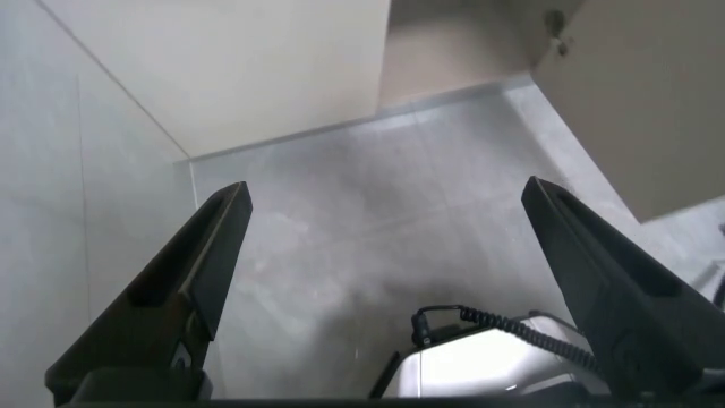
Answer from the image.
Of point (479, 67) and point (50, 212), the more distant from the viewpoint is point (479, 67).
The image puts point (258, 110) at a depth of 0.72 m.
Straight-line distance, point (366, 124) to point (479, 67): 0.29 m.
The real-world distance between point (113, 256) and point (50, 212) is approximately 0.11 m.
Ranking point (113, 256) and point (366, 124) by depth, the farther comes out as point (366, 124).
